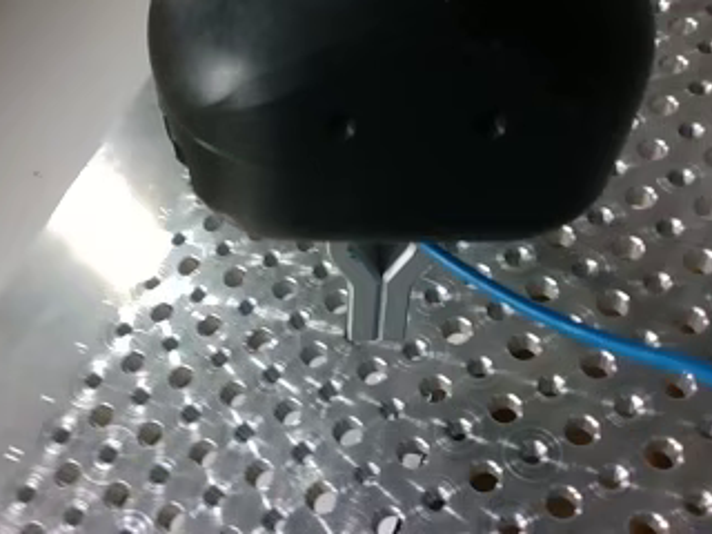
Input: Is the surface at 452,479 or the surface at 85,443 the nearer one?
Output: the surface at 452,479
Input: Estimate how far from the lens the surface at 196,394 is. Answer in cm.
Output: approximately 21.5 cm
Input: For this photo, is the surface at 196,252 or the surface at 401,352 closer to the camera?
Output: the surface at 401,352
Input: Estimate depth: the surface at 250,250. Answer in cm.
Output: approximately 24.2 cm
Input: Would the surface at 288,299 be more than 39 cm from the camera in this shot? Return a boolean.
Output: false
